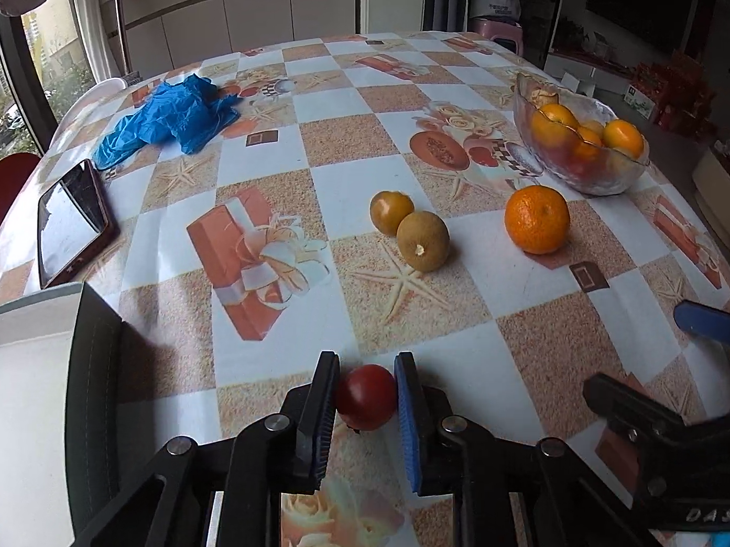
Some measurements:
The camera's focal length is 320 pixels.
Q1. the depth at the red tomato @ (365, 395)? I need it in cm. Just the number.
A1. 10

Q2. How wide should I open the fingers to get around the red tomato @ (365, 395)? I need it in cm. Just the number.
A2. 2

